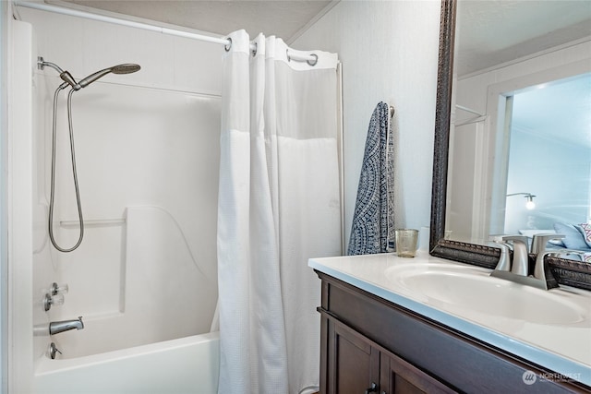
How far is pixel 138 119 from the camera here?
6.91 feet

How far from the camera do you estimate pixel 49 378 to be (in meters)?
1.24

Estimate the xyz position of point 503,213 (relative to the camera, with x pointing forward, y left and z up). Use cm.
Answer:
(105, -66, -5)

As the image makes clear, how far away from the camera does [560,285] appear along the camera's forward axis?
85cm

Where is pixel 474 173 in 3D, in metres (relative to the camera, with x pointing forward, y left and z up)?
(1.15, -0.62, 0.08)

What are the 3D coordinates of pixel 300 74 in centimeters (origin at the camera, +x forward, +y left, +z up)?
(178, -3, 66)

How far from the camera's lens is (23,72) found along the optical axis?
1.21 metres

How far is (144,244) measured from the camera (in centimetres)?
208

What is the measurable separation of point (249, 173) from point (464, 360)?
118 cm

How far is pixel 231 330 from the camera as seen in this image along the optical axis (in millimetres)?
1497

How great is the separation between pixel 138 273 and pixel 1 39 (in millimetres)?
1379

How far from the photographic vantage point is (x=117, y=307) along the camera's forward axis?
202 centimetres

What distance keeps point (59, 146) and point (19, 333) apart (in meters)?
1.15

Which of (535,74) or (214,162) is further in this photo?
(214,162)

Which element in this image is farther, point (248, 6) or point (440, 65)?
point (248, 6)

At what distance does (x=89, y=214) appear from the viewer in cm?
199

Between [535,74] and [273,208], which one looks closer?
[535,74]

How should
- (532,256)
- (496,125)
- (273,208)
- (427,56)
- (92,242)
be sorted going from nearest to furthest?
1. (532,256)
2. (496,125)
3. (427,56)
4. (273,208)
5. (92,242)

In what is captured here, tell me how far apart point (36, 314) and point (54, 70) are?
137 centimetres

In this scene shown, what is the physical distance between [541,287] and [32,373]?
1.68m

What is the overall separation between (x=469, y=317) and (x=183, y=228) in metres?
1.91

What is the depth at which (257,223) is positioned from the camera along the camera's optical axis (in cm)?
164

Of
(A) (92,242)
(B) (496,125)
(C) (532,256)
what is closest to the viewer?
(C) (532,256)
